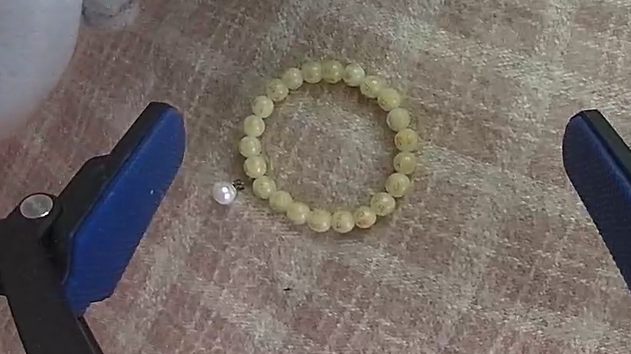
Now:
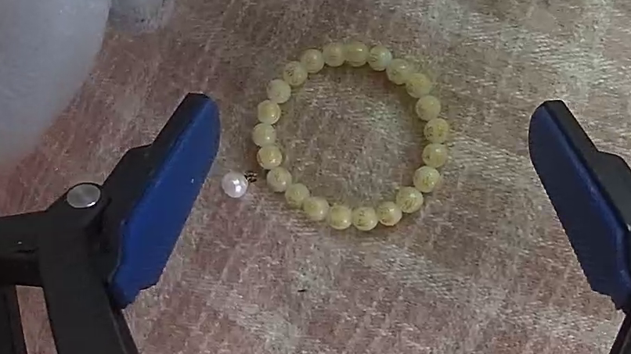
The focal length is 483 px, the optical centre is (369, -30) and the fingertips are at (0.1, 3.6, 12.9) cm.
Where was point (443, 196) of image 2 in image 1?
[414, 200]
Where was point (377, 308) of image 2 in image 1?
[356, 304]
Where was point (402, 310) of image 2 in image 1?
[378, 306]
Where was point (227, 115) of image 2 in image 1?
[215, 129]
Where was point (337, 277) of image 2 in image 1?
[318, 276]
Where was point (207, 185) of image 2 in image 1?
[198, 193]
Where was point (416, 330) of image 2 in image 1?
[393, 325]
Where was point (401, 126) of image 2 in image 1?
[374, 137]
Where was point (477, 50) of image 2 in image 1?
[443, 65]
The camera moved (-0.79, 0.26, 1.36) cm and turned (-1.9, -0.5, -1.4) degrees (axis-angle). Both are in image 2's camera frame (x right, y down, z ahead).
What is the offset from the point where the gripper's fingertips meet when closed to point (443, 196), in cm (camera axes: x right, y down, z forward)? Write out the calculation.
Match in image 1: (414, 200)
Lens distortion: too large to triangulate
Depth by eye ≈ 13.0 cm
Right of the camera ≈ 2.2 cm
Down from the camera ≈ 6.7 cm
From the fingertips = (right, down, depth) - fingertips = (2.2, 6.7, 13.0) - (0.1, 3.6, 12.9) = (2.1, 3.1, 0.1) cm
Is that point where the fingertips would close? no
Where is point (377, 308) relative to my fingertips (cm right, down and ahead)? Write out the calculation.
Match in image 1: (356, 304)
Lens distortion: too large to triangulate
Depth by eye ≈ 11.7 cm
Right of the camera ≈ 0.2 cm
Down from the camera ≈ 10.0 cm
From the fingertips = (right, down, depth) - fingertips = (0.2, 10.0, 11.7) - (0.1, 3.6, 12.9) = (0.1, 6.4, -1.2) cm
Is that point where the fingertips would close? no
